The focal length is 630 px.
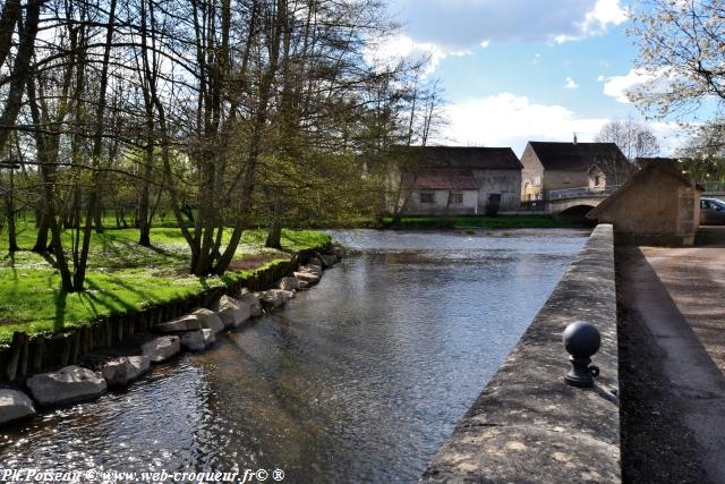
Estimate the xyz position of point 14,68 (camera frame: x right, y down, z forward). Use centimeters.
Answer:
(-429, -213, 772)

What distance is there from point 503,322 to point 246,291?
6.75 metres

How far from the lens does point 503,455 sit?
350 centimetres

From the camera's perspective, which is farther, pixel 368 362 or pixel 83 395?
pixel 368 362

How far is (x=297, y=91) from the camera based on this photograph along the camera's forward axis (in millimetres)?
12977

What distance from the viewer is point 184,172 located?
13.6 metres

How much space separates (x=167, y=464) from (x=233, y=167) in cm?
1054

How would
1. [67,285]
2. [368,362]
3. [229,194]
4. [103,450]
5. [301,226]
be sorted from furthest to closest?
[301,226] > [229,194] > [67,285] > [368,362] > [103,450]

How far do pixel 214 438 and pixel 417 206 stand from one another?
59559mm

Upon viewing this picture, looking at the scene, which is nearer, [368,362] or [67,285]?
[368,362]

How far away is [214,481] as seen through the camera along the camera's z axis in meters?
6.29

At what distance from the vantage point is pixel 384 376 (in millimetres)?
9742

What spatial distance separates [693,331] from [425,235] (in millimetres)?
37179

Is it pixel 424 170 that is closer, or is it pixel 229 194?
pixel 229 194

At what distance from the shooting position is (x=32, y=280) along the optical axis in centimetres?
1403

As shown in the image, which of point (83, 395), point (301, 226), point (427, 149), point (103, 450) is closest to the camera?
point (103, 450)

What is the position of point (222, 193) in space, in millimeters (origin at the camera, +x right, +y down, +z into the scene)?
(-3383, -1178, 15180)

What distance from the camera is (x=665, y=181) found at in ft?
68.8

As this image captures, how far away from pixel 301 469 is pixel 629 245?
17776 mm

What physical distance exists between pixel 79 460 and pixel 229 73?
18.8ft

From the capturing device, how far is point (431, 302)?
16594mm

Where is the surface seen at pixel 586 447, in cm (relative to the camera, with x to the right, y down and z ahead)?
(128, 117, 360)

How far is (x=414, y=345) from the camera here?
11758 millimetres
